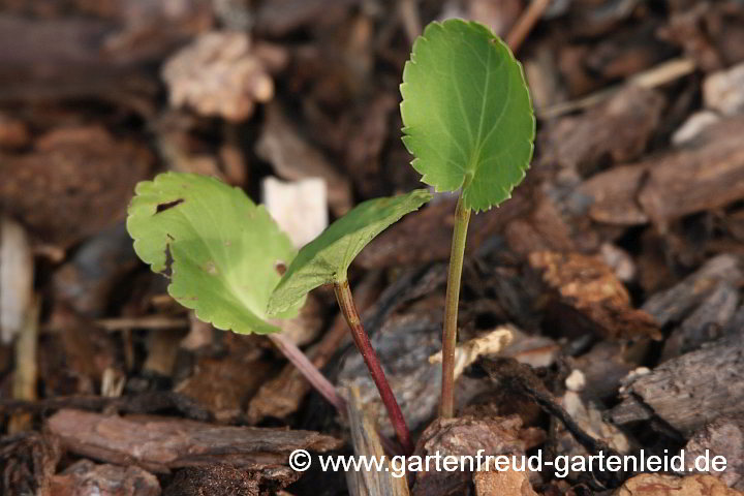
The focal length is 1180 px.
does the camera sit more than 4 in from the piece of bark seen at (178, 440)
yes

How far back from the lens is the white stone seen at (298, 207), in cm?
about 26.0 cm

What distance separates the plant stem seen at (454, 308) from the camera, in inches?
about 7.4 in

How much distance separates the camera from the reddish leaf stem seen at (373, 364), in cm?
about 19.4 cm

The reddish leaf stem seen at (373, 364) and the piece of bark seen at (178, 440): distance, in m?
about 0.042 m

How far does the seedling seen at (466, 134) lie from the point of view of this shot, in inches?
about 7.1 in

